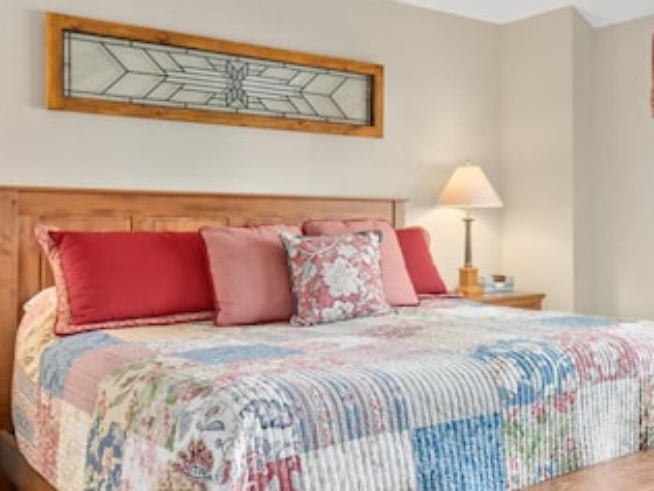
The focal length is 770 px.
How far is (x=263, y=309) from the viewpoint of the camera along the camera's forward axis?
3.01 m

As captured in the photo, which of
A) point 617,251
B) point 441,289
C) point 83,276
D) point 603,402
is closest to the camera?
point 603,402

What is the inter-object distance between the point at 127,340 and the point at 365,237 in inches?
45.9

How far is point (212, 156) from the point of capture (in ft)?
12.4

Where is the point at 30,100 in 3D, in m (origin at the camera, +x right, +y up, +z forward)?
(-1.24, 0.60, 3.36)

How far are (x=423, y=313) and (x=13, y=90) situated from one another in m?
1.93

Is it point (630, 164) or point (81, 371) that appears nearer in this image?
point (81, 371)

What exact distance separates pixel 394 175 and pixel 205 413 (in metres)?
2.97

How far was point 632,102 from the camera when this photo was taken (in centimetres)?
438

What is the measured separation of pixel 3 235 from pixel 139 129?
77 cm

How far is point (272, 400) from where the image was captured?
1.68 meters

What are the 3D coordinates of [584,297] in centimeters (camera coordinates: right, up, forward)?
(154, -31, 452)

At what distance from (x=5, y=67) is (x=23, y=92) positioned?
0.38ft

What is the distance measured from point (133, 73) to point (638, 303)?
117 inches

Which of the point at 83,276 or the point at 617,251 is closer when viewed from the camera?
the point at 83,276

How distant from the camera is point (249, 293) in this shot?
3.01 metres

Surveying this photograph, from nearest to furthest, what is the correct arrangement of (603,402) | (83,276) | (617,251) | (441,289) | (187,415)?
(187,415) → (603,402) → (83,276) → (441,289) → (617,251)

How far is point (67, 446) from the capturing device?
236 centimetres

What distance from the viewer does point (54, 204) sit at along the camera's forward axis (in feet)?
10.9

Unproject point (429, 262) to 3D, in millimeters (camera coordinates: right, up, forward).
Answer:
(513, -86, 3819)

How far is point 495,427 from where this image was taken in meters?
1.98

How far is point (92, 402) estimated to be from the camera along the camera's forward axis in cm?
220
